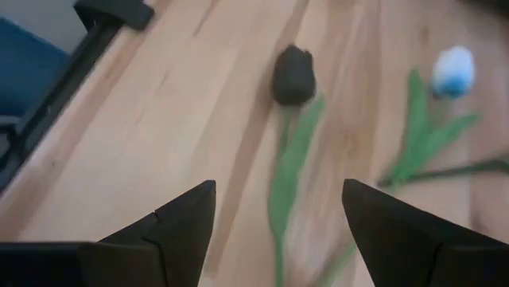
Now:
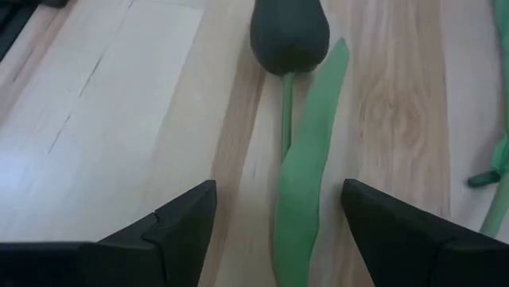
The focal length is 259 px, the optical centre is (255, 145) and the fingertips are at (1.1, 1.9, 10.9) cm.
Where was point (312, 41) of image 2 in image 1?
[306, 92]
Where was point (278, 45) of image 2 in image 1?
[286, 90]
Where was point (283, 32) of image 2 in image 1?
[290, 83]
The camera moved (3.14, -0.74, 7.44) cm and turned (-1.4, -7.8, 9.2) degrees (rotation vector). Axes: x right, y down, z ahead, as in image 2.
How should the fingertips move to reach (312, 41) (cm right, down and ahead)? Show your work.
In image 1: (306, 92)
Lens distortion: small
Without the rotation = (306, 92) rotated by (1.4, 7.8, -9.2) degrees = (334, 73)
Disparity in y = 73 − 41 = 32 px
Pixels from centre = 73 − 145 = -72 px
Depth = (focal length × move down − pixels from centre × move ahead) / disparity = (259 × (-0.74) − (-72) × 7.44) / 32 = (-191.66 − (-535.68)) / 32 = 344.02 / 32 = 10.8 cm
Right of the camera = (x − centre x) × depth / focal length = (312 − 255) × 10.8 / 259 = 2.4 cm
Down from the camera = (y − centre y) × depth / focal length = (41 − 145) × 10.8 / 259 = -4.3 cm
From the fingertips = (right, down, depth) − fingertips = (2.4, -4.3, 10.8) − (1.1, 1.9, 10.9) = (1.3, -6.2, -0.1) cm
Between the fingers? no
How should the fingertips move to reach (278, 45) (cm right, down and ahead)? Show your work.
In image 1: (286, 90)
Lens distortion: small
Without the rotation = (286, 90) rotated by (1.4, 7.8, -9.2) degrees = (313, 75)
Disparity in x = 313 − 278 = 35 px
Pixels from centre = 313 − 255 = 58 px
Depth = (focal length × move right − pixels from centre × move ahead) / disparity = (259 × 3.14 − 58 × 7.44) / 35 = (813.26 − 431.52) / 35 = 381.74 / 35 = 10.9 cm
Right of the camera = (x − centre x) × depth / focal length = (278 − 255) × 10.9 / 259 = 1.0 cm
Down from the camera = (y − centre y) × depth / focal length = (45 − 145) × 10.9 / 259 = -4.2 cm
From the fingertips = (right, down, depth) − fingertips = (1.0, -4.2, 10.9) − (1.1, 1.9, 10.9) = (-0.1, -6.1, 0.0) cm
Between the fingers? no
